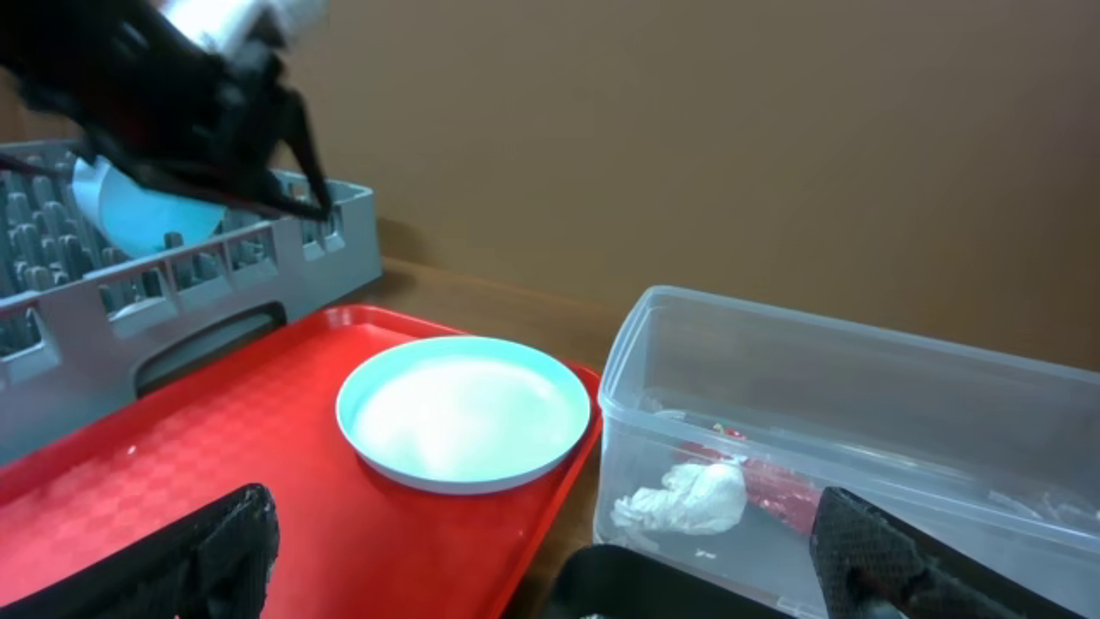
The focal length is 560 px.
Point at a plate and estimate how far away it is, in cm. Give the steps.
Location: (464, 410)
Edge pixels: (337, 415), (588, 415)
Apparent size = 588 - 337 = 251 px
True size ≈ 17.8 cm
Distance from the camera = focal length · true size / apparent size = 560 · 17.8 / 251 = 39.7 cm
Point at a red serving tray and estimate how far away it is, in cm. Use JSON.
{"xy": [396, 551], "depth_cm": 30.6}
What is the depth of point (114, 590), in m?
0.060
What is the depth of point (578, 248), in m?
0.622
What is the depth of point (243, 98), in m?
0.239
